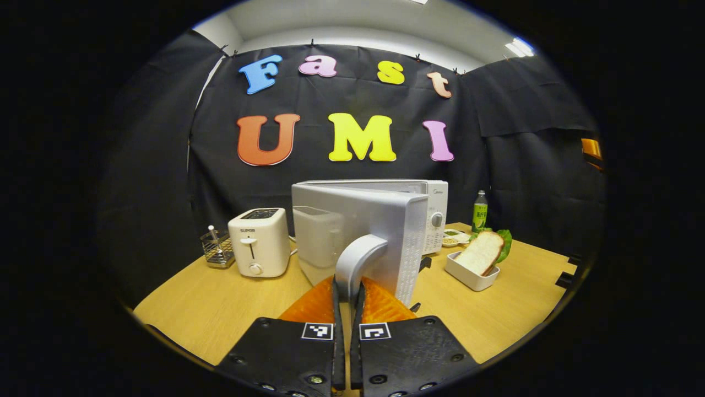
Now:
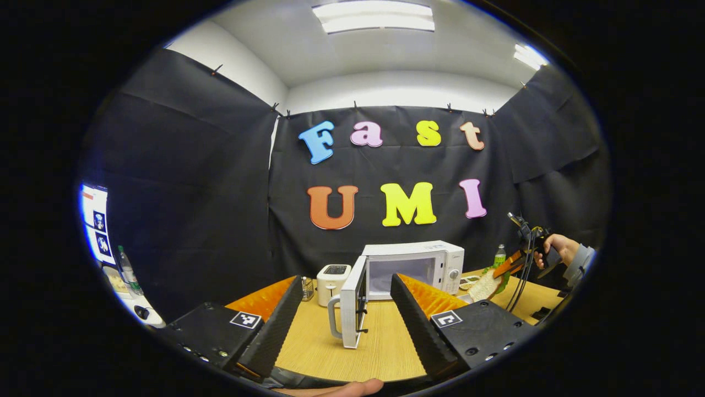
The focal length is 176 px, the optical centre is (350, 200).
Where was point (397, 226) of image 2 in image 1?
[348, 162]
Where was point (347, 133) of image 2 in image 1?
[296, 64]
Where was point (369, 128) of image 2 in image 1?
[323, 61]
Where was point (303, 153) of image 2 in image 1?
[240, 85]
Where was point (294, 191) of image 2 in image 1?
[222, 124]
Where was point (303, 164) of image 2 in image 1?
[238, 95]
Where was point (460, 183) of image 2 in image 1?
[424, 123]
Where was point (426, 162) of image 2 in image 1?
[386, 97]
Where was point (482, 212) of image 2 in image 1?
[449, 156]
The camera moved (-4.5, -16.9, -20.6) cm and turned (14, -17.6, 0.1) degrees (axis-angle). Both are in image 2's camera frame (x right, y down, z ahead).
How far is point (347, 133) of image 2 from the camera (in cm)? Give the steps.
In image 1: (296, 64)
Lens distortion: too large to triangulate
Depth by eye ≈ 114.2 cm
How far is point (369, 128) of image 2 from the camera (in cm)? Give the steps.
In image 1: (323, 61)
Lens distortion: too large to triangulate
Depth by eye ≈ 114.0 cm
